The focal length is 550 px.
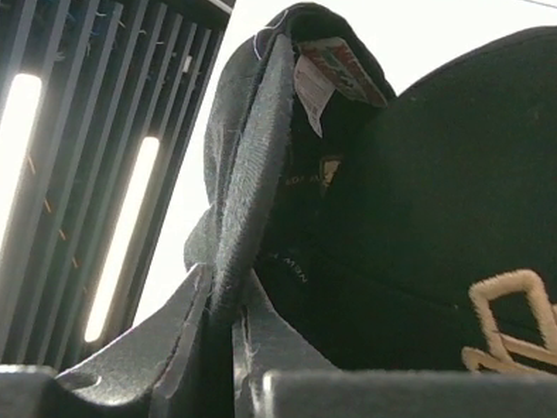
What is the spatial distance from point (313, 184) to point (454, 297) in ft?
0.223

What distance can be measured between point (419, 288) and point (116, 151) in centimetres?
262.3

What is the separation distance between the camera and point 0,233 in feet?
6.781

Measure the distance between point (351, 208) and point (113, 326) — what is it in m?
3.226

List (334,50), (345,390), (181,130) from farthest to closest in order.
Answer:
(181,130) > (334,50) > (345,390)

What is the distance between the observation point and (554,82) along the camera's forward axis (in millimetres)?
153

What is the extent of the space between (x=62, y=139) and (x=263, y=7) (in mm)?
1675

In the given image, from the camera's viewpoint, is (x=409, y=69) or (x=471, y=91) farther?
(x=409, y=69)

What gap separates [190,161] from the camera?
37.85 inches

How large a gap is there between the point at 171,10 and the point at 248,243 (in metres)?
2.748

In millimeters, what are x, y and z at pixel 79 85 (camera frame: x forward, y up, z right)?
(2322, 534, -858)

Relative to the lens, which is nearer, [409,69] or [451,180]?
[451,180]

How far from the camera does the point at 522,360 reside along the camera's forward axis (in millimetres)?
138

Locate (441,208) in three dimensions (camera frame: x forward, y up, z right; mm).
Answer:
(155, 0, 45)

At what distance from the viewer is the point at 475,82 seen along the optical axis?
0.165 meters

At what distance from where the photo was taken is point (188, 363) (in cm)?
8.8

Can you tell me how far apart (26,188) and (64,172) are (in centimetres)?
20.9

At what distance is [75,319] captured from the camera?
283.7 centimetres

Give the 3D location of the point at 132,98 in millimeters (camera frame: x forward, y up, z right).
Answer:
(2589, 530, -700)

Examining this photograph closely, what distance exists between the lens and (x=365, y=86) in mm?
202

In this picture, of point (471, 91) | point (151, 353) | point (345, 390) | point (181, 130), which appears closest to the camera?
point (345, 390)

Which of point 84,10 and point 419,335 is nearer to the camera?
point 419,335

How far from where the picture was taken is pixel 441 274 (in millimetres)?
150
